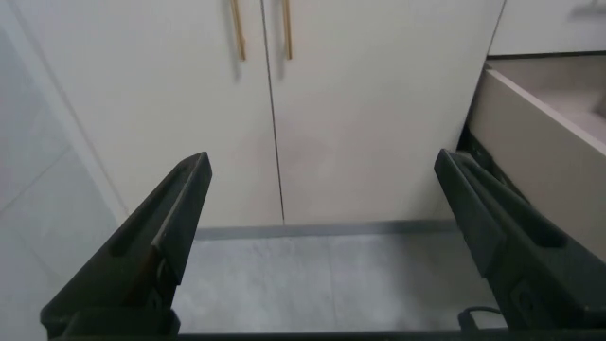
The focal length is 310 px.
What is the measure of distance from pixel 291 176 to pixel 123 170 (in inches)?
15.22

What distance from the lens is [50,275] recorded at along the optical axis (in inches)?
22.63

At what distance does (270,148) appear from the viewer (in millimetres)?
686

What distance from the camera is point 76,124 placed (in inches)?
24.29

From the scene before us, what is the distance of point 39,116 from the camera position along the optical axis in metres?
0.566

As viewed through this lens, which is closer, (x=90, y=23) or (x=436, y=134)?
(x=90, y=23)

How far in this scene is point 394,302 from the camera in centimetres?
78.4

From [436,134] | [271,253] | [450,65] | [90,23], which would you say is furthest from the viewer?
[271,253]

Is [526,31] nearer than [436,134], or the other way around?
[526,31]

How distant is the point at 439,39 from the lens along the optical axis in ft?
1.809

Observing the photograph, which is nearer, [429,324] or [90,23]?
[90,23]

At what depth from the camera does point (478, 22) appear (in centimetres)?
53.7

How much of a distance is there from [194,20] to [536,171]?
62.2 centimetres

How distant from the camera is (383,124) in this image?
661 millimetres

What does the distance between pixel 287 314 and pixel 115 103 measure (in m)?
0.616

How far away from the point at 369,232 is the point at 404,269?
0.152m

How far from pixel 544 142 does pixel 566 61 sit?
26.1 centimetres

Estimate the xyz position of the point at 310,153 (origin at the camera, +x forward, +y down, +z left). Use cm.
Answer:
(70.2, -4.5, -1.9)

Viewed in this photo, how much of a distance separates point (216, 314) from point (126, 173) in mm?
410

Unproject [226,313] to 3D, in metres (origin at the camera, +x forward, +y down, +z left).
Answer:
(0.774, 0.354, 0.191)

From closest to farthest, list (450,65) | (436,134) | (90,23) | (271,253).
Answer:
(90,23)
(450,65)
(436,134)
(271,253)

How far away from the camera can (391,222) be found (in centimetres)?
94.3

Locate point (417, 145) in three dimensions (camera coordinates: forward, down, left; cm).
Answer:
(69.9, -6.5, -26.4)
